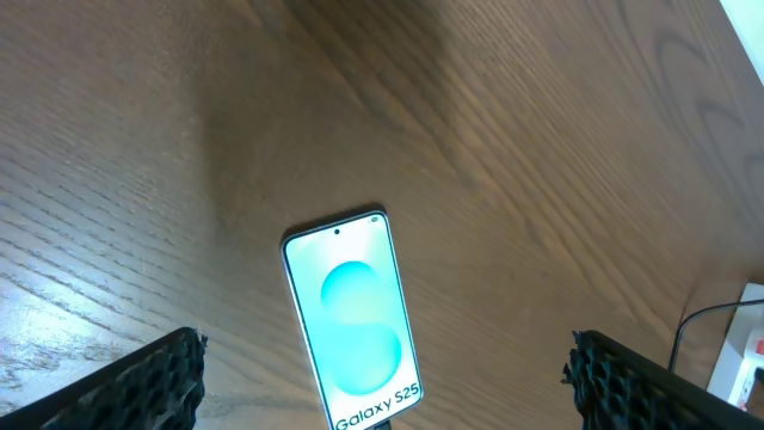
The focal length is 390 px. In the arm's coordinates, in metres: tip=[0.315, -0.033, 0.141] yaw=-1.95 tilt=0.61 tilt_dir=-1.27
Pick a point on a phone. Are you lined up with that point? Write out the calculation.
Phone: at (340, 264)
Where the gripper would land if it went straight down: (261, 252)
Gap right in the picture ≈ 0.046 m
Gap up in the picture ≈ -0.011 m
Picture right, in the arm's axes = (cos(yaw), sin(yaw)) = (cos(-1.95), sin(-1.95)) = (-0.370, -0.929)
Picture up, in the arm's axes = (-sin(yaw), cos(yaw)) = (0.929, -0.370)
Move = gap right · picture right + gap up · picture up = 0.046 · (-0.370, -0.929) + (-0.011) · (0.929, -0.370) = (-0.027, -0.039) m
Target = tip + move = (0.315, -0.033) + (-0.027, -0.039) = (0.288, -0.072) m
Distance to move = √((-0.027)² + (-0.039)²) = 0.047 m
Lined up (within 0.02 m)? 0.047 ≥ 0.02, so no
